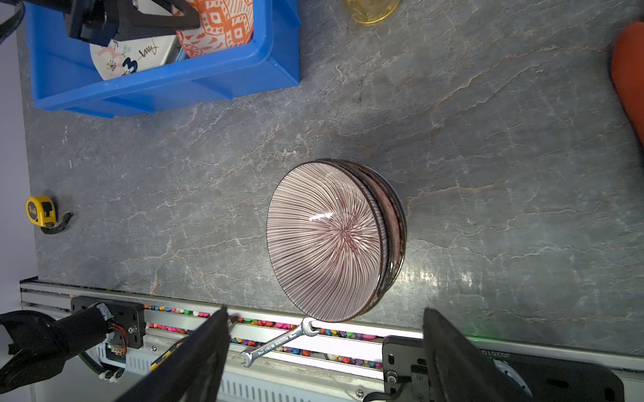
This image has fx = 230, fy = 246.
Should the camera swing right or left to bring the blue plastic bin at (137,88) toward the centre of the view?
=> Left.
Is the claim 'the blue plastic bin at (137,88) is not on the right side of the photo' correct?
=> Yes.
